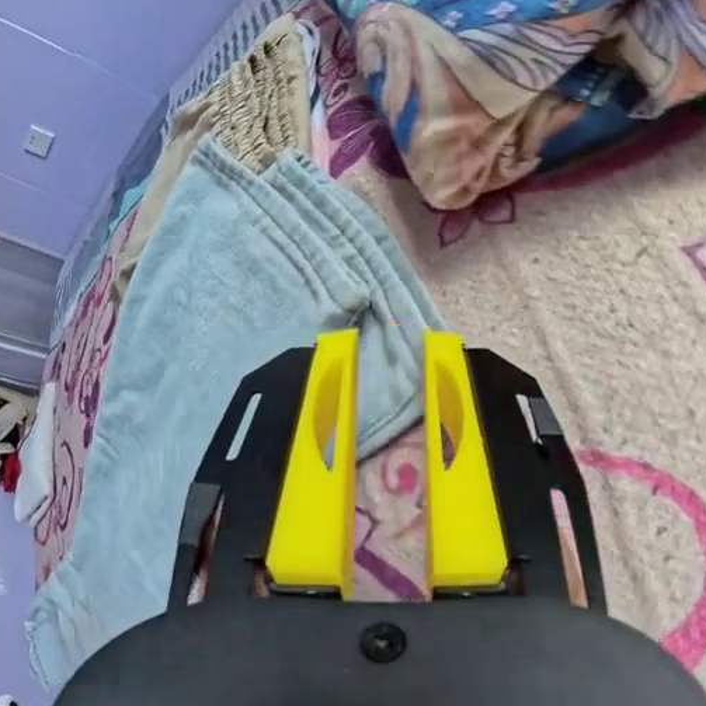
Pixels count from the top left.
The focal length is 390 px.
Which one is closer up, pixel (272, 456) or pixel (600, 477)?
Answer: pixel (272, 456)
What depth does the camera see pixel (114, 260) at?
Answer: approximately 711 mm
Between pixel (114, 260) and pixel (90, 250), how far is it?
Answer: approximately 495 mm
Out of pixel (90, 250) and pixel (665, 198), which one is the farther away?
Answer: pixel (90, 250)
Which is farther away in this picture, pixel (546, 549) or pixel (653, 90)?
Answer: pixel (653, 90)
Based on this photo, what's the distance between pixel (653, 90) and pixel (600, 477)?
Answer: approximately 155 mm
